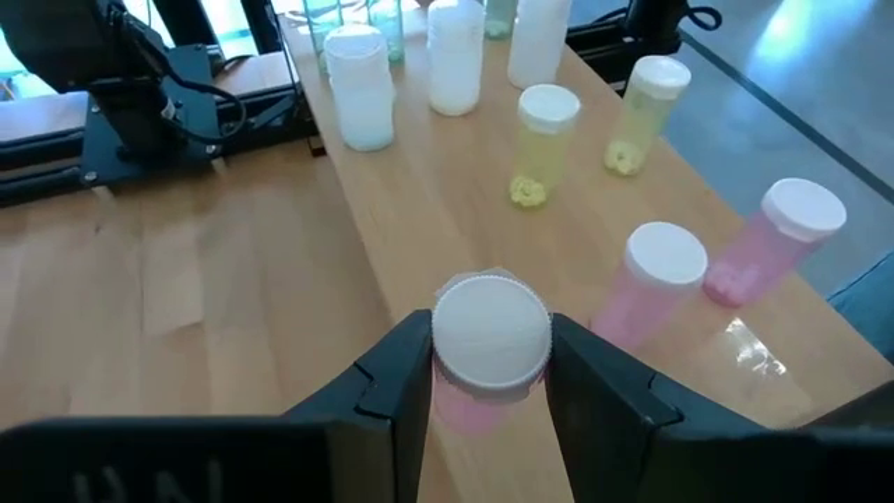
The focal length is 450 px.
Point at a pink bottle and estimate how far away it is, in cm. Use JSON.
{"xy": [802, 215], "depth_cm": 17.1}
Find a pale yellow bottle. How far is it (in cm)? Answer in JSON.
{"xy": [660, 78], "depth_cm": 21.6}
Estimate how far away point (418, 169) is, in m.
0.261
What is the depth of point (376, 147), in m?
0.267
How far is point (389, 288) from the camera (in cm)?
21.4
